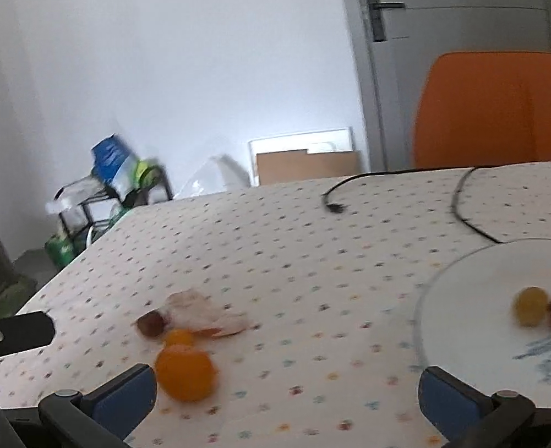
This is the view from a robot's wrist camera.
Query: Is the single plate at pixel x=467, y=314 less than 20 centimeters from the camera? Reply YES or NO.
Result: NO
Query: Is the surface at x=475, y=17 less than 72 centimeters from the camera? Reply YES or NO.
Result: NO
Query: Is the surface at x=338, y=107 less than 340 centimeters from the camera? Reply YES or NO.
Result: YES
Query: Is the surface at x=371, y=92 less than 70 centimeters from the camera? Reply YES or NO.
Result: NO
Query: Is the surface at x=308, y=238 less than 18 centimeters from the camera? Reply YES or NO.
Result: NO
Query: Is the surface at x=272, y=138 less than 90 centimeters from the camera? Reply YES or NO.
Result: NO
